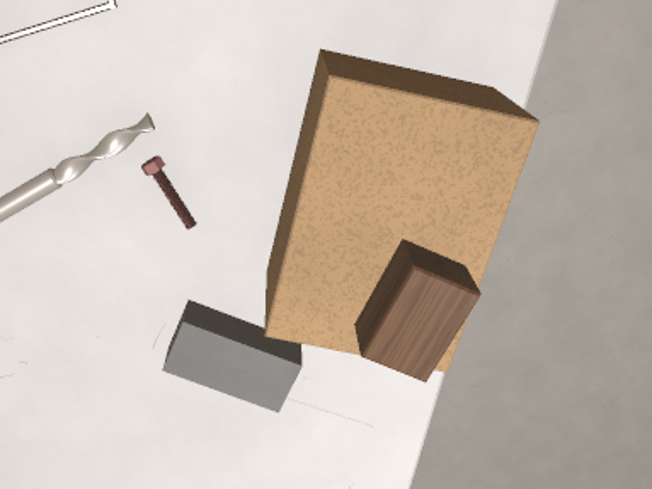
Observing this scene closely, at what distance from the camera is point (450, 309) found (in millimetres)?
283

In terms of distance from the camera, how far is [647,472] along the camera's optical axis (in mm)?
1436

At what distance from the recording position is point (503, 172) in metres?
0.293

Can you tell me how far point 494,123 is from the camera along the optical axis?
0.286 m

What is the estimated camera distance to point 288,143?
1.157 feet

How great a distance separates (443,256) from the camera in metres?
0.303

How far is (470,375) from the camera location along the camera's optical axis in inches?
52.62

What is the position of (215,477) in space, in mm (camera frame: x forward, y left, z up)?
(424, 63, -133)

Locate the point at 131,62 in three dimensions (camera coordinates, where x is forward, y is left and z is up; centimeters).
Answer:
(33.4, 8.7, 8.2)

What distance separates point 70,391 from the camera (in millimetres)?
397

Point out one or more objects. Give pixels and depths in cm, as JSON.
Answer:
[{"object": "bolt", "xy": [169, 189], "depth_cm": 35.1}, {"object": "box", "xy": [387, 189], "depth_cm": 29.3}, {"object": "hex key", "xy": [50, 23], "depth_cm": 32.2}, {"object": "block", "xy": [416, 310], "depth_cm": 28.2}]
